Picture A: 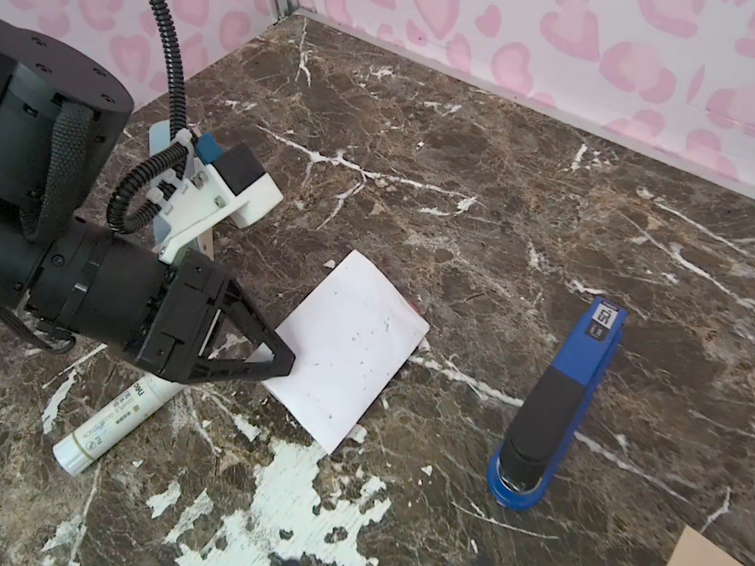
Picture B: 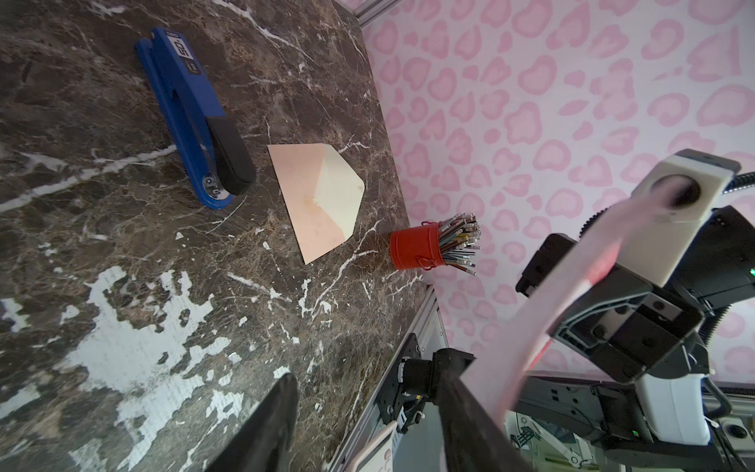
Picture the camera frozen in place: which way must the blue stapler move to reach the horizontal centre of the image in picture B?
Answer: Right.
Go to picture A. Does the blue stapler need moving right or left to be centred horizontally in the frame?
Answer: Left.
